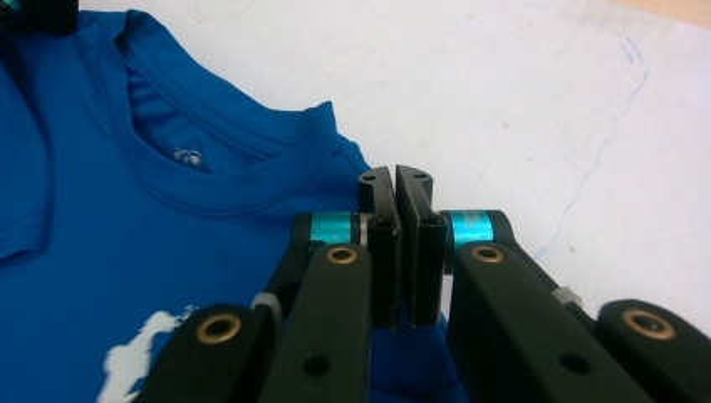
Q: Checking: how far is point <61, 257> from my camera right now?
[a] 0.327 m
[b] 0.170 m
A: [b] 0.170 m
Q: Please compare point <475, 304> and point <515, 111> and say which is nearer to the camera.
[a] point <515, 111>
[b] point <475, 304>
A: [b] point <475, 304>
Q: Estimate the distance between the camera and point <418, 303>.
[a] 0.088 m
[b] 0.045 m
[c] 0.175 m
[d] 0.345 m
A: [a] 0.088 m
Q: Distance of point <61, 257> relative to point <418, 303>?
[a] 0.039 m
[b] 0.064 m
[c] 0.174 m
[d] 0.106 m
A: [c] 0.174 m
Q: Tell me the distance from the camera to point <540, 261>.
[a] 0.280 m
[b] 0.535 m
[c] 0.077 m
[d] 0.147 m
A: [d] 0.147 m
Q: Depth of point <446, 204> from the viewer?
[a] 0.166 m
[b] 0.107 m
[c] 0.069 m
A: [a] 0.166 m
Q: What's the as-the-crow-flies distance from point <354, 131> to point <446, 204>?
[a] 0.064 m
[b] 0.119 m
A: [a] 0.064 m
